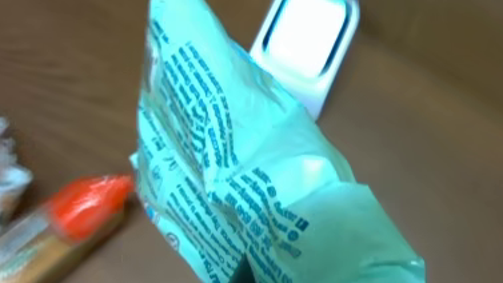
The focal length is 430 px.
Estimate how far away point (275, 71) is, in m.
0.432
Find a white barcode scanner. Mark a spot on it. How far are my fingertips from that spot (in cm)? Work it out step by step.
Where the fingertips would meet: at (288, 269), depth ≈ 9.5 cm
White barcode scanner: at (300, 46), depth ≈ 43.6 cm
Forward = object depth - fingertip depth = 43.6 - 9.5 = 34.1 cm
Right of the fingertips ≈ 1.1 cm
Down from the fingertips ≈ -9.9 cm
Distance = √(forward² + right² + down²) = √(34.1² + 1.1² + (-9.9)²) = 35.5 cm
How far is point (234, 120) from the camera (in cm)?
8.7
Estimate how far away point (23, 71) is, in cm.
47.9
